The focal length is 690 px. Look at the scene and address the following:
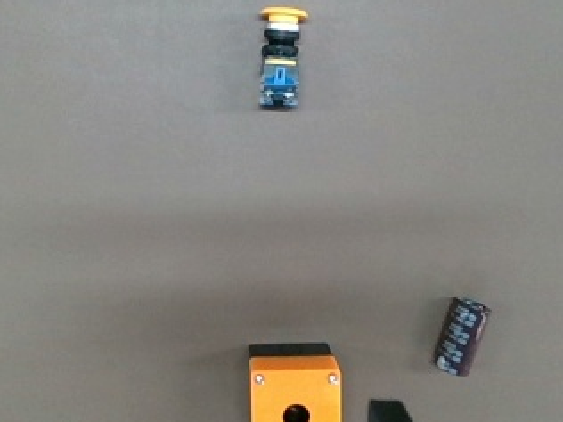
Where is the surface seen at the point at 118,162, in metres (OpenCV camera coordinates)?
(-0.141, -0.042, 0.585)

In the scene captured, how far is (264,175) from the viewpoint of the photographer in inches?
23.49

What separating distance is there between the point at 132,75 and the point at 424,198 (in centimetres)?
27.3

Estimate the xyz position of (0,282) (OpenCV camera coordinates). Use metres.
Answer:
(-0.249, 0.063, 0.596)

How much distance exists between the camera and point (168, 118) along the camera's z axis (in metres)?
0.58

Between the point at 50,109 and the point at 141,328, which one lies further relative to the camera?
the point at 141,328

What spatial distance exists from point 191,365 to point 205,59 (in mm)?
271

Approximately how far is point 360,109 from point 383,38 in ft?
0.21

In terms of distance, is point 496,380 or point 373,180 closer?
point 373,180

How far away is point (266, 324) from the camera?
620 millimetres

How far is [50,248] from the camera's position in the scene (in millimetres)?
594

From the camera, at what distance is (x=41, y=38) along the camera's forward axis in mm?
562

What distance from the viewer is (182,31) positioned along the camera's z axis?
1.871 feet

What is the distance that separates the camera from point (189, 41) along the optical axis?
572 millimetres

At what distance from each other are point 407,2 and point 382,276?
237 mm

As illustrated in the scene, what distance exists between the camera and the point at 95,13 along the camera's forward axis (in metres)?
0.56

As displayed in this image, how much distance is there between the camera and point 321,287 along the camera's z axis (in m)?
0.62

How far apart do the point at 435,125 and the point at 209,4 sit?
21.9 cm

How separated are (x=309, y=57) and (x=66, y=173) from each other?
0.23 m

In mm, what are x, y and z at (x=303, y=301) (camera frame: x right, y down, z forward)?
(18, 79, 618)

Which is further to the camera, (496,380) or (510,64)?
(496,380)
